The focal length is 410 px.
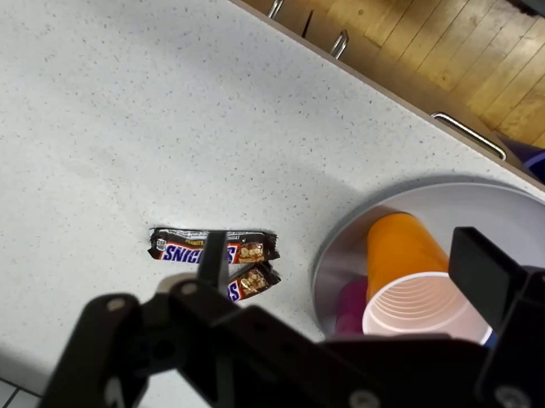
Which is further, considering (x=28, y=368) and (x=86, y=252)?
(x=28, y=368)

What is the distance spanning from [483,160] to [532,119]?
1011 millimetres

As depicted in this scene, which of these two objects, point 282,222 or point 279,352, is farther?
point 282,222

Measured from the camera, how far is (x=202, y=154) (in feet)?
1.301

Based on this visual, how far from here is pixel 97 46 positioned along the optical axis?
0.357m

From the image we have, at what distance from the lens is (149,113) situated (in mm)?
382

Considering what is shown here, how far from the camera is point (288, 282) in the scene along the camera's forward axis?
0.462 m

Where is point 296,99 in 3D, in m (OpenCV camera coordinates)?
(0.020, -0.091, 0.361)

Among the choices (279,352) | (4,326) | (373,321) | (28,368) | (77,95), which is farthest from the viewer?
(28,368)

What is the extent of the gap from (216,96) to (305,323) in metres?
0.281

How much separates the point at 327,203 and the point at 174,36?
20.5 cm

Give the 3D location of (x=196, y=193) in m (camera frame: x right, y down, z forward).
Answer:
(-0.077, -0.011, 0.419)

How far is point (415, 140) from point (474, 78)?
94.5 centimetres

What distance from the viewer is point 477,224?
397 mm

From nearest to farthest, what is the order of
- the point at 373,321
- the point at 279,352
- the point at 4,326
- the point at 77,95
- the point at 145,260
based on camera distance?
the point at 279,352 < the point at 373,321 < the point at 77,95 < the point at 145,260 < the point at 4,326

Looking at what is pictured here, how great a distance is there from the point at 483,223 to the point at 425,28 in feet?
2.909

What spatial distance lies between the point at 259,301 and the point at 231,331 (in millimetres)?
399

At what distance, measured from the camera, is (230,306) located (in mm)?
103

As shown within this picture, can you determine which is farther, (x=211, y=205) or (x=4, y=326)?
(x=4, y=326)

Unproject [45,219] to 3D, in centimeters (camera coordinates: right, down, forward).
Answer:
(-25.5, 1.7, 45.8)

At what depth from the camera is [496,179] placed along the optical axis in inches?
14.80

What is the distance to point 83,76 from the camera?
0.372 meters

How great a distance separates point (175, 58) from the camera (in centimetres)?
35.5
